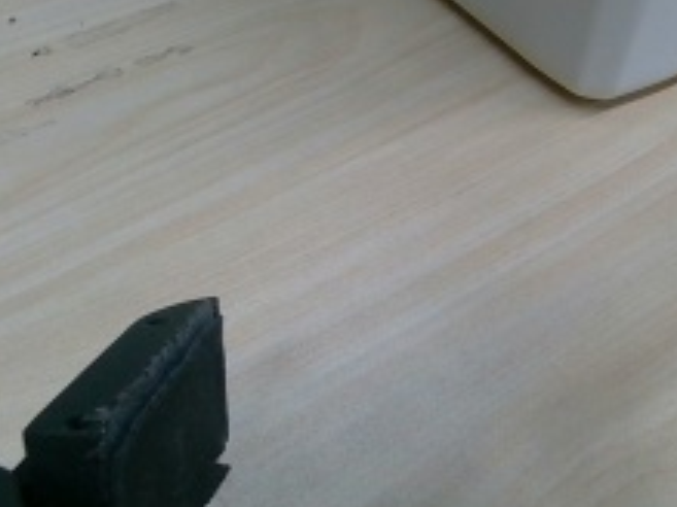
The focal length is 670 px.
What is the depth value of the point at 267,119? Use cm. 20.2
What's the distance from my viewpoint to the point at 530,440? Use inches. 5.2
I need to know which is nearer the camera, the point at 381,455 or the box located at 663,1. point at 381,455
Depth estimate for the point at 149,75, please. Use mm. 218
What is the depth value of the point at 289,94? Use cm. 20.9
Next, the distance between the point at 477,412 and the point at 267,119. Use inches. 4.3
